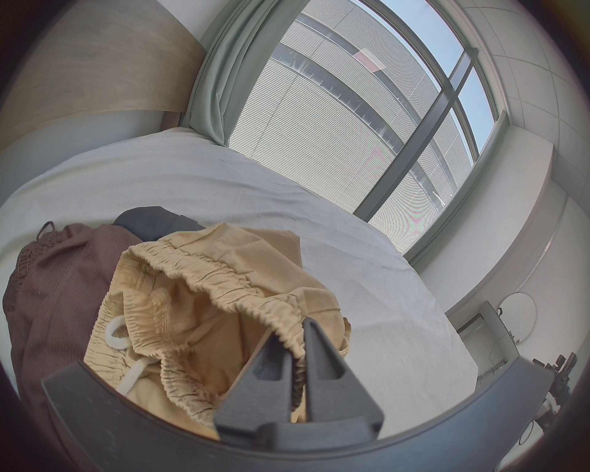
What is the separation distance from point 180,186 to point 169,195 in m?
0.059

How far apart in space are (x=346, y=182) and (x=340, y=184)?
61mm

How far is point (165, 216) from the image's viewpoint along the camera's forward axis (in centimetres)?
18.7

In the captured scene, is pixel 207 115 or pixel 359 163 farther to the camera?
pixel 359 163

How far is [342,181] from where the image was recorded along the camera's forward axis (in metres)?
1.272

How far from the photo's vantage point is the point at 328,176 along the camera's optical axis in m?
1.222

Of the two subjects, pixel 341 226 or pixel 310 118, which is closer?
pixel 341 226

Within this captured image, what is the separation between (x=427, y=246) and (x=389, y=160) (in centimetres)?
118.2

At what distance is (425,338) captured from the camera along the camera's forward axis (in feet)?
1.282

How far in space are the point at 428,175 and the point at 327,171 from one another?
3.528 feet

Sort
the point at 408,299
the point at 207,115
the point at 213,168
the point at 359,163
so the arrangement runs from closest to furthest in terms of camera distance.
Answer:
the point at 213,168
the point at 408,299
the point at 207,115
the point at 359,163

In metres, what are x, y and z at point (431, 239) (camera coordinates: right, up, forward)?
(1.655, -0.041, 1.560)

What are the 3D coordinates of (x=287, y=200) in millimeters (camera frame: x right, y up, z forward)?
(-31, 148, 649)

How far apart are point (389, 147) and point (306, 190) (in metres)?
0.898

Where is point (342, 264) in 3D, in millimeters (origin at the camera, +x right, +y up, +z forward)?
(151, -88, 483)

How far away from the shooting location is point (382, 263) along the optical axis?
2.364ft

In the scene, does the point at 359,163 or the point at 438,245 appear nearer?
the point at 359,163

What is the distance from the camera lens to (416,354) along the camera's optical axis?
0.311 m

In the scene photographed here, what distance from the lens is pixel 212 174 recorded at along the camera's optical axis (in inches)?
18.03

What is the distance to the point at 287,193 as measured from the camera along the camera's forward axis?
737 millimetres

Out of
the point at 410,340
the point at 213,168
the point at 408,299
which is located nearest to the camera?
the point at 410,340

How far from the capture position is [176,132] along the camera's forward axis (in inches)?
22.43

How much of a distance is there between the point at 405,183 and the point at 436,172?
44.9 cm
